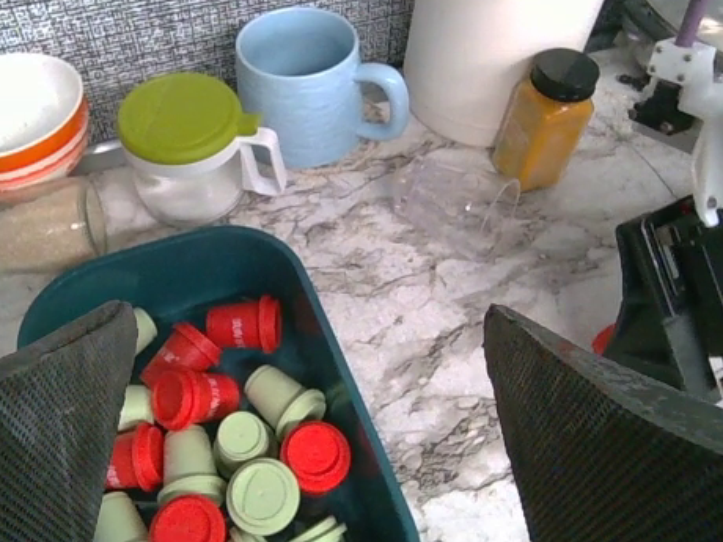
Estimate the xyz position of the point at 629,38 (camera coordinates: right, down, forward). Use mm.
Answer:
(243, -212, 566)

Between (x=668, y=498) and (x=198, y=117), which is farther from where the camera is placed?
(x=198, y=117)

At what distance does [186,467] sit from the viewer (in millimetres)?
322

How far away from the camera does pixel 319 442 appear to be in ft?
1.070

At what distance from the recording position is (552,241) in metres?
0.470

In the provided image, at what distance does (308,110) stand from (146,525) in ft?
0.929

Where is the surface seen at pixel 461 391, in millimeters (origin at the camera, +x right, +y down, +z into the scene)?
(62, 76, 398)

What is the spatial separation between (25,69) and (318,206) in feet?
0.797

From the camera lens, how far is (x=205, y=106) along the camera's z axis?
0.406m

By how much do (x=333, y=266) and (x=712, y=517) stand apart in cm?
38.1

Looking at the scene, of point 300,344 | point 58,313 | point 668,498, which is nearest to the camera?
point 668,498

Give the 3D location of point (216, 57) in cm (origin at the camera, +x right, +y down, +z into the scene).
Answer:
(-12.6, -18.5, 51.6)

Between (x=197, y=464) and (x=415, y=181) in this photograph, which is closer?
(x=197, y=464)

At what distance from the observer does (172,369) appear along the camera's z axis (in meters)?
0.341

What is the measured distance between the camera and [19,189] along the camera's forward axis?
0.398 metres

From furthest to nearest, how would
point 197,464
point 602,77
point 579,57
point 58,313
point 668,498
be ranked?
1. point 602,77
2. point 579,57
3. point 58,313
4. point 197,464
5. point 668,498

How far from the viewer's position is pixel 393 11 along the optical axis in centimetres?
56.1

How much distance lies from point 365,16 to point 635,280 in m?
0.356

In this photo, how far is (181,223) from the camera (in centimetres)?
44.2

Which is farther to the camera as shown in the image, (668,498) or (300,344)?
(300,344)

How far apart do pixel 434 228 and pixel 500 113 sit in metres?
0.104

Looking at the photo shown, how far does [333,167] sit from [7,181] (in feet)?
0.777

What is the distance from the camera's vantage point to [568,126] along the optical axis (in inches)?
17.11
